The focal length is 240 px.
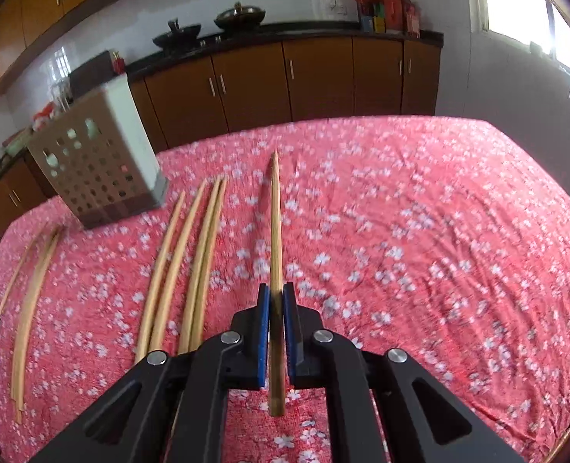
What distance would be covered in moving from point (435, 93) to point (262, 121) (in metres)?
1.35

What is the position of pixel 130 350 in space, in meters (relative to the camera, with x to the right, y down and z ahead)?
(-0.111, 0.087, 0.131)

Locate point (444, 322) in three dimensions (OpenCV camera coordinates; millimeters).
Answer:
(108, 61, 125)

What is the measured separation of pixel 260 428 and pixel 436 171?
11.88 inches

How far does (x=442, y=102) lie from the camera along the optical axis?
4.325ft

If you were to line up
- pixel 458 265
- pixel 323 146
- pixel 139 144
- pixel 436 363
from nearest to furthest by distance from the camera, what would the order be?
pixel 436 363, pixel 458 265, pixel 139 144, pixel 323 146

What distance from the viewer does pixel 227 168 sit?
0.27 m

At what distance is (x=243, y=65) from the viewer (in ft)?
3.43

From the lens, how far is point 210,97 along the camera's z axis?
1.13m

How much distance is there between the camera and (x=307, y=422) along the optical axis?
0.325 ft

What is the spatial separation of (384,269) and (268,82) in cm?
131.6

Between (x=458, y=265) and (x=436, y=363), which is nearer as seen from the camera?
(x=436, y=363)

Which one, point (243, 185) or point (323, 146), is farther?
point (323, 146)

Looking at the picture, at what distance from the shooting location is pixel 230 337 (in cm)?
7.1

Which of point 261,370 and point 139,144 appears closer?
point 261,370

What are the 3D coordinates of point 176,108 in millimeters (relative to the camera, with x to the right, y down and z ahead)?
(-604, -693, 1111)

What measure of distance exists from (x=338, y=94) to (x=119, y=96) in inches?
55.67

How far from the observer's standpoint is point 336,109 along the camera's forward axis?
134.8 cm

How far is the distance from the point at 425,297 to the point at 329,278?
72mm

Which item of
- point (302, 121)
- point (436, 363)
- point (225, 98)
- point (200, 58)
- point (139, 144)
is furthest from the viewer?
point (302, 121)

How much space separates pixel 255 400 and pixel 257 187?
19.4 cm

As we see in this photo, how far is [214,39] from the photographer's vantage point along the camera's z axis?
1031 millimetres

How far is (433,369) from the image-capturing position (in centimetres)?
10.6
